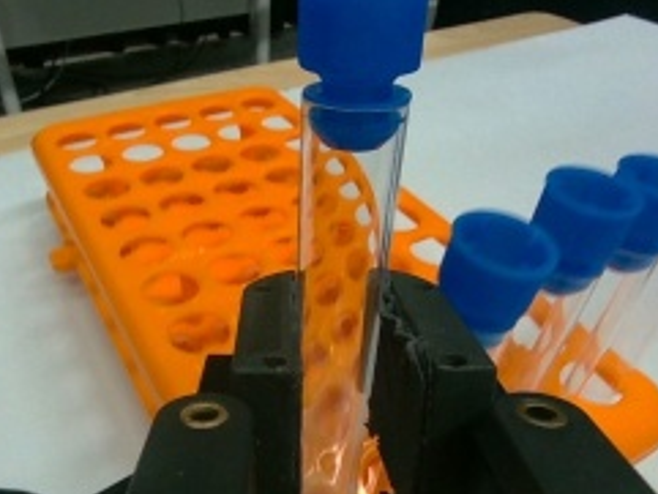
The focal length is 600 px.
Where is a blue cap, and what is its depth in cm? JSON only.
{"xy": [501, 257], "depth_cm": 8.8}
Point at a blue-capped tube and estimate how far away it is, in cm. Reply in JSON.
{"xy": [359, 9], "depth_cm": 5.9}
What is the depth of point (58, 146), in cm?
26.2
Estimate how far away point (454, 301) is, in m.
0.08
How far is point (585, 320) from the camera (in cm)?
13.4
